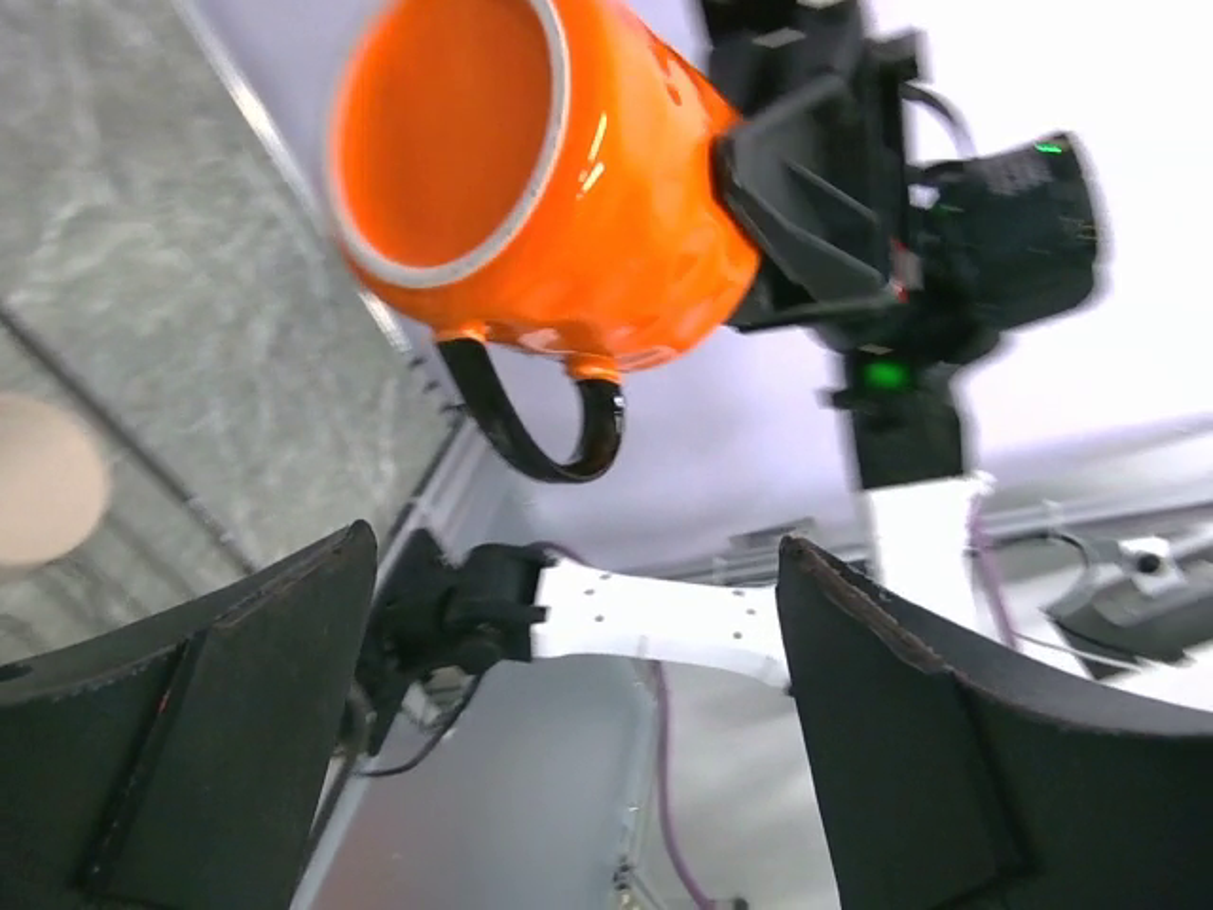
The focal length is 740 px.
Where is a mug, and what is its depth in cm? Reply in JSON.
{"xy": [524, 203], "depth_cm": 14.4}
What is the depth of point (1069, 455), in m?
0.79
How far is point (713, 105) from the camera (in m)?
0.18
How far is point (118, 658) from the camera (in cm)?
8.1
